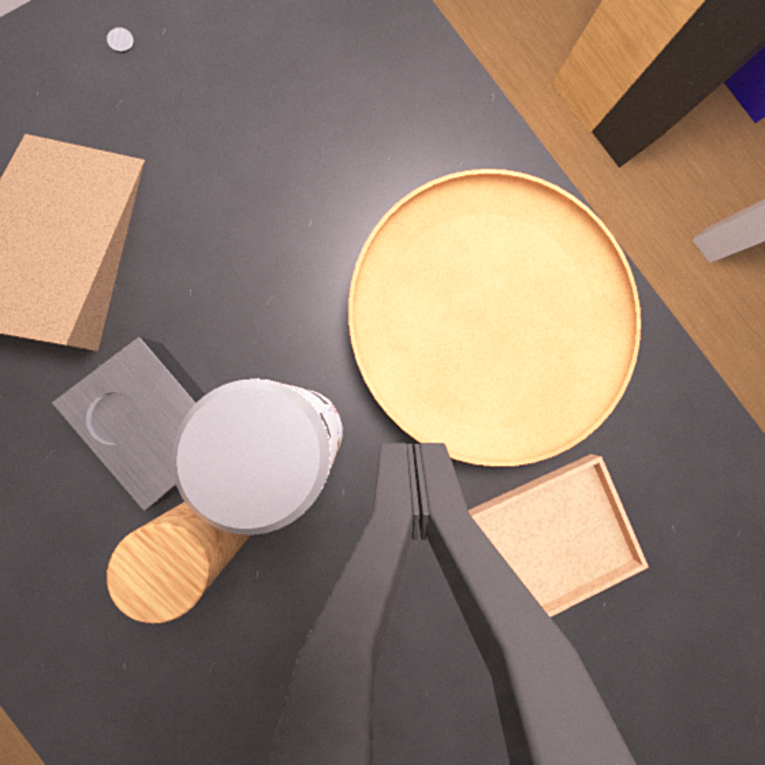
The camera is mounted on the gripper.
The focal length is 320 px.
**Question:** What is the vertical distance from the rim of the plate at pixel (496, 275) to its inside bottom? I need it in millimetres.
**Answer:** Roughly 16 mm

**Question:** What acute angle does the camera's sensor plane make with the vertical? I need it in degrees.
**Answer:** Roughly 84°

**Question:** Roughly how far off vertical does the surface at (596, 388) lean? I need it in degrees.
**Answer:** Roughly 65°

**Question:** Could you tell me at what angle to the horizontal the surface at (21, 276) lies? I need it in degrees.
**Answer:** Roughly 10°

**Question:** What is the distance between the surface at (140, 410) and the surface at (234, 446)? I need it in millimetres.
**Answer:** Roughly 141 mm

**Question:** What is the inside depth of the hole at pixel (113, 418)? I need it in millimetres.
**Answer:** Roughly 4 mm

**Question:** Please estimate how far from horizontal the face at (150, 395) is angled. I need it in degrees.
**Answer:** Roughly 0°

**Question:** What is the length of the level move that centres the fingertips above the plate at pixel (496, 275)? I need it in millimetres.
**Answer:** Roughly 127 mm

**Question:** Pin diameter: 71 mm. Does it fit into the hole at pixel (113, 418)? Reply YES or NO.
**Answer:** NO

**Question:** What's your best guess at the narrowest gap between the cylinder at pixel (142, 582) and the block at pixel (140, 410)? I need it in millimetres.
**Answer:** Roughly 13 mm

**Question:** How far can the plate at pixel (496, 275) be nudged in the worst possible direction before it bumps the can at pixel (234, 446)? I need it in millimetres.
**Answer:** Roughly 30 mm

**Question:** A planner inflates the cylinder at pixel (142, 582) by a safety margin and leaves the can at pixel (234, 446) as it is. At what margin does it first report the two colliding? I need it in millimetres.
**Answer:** Roughly 30 mm

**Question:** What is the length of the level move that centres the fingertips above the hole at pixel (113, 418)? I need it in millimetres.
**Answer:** Roughly 186 mm

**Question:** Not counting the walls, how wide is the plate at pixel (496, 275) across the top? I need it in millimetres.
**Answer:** Roughly 230 mm

